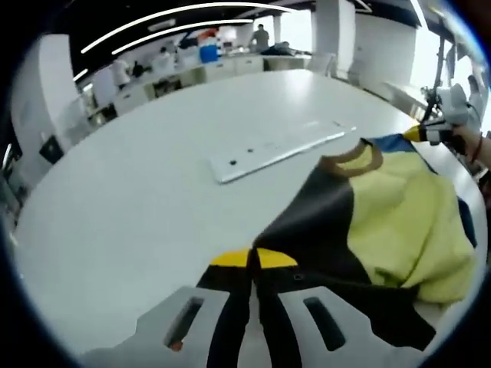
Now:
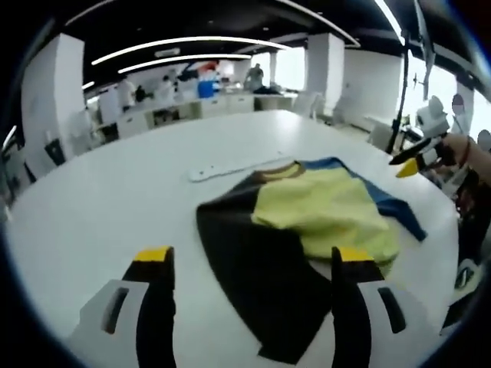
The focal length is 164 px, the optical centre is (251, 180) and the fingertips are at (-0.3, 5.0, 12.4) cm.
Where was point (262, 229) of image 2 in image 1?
[385, 290]
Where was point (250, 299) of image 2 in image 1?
out of view
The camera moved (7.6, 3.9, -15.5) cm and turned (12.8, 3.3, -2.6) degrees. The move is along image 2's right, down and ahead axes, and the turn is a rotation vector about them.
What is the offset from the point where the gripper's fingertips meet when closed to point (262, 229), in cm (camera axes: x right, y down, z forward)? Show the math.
Same point in image 1: (385, 290)
Lens distortion: too large to triangulate
Depth by eye ≈ 20.2 cm
Right of the camera ≈ 1.5 cm
Down from the camera ≈ 6.2 cm
From the fingertips = (right, down, depth) - fingertips = (1.5, 6.2, 20.2) - (-0.3, 5.0, 12.4) = (1.8, 1.2, 7.8) cm
Would the fingertips close on that exact spot? no
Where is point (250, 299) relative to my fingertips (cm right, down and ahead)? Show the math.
Same point in image 1: out of view, so can't triangulate
Depth by eye ≈ 14.5 cm
Right of the camera ≈ -0.1 cm
Down from the camera ≈ 13.1 cm
From the fingertips = (right, down, depth) - fingertips = (-0.1, 13.1, 14.5) - (-0.3, 5.0, 12.4) = (0.2, 8.1, 2.1) cm
Would the fingertips close on that exact spot? no
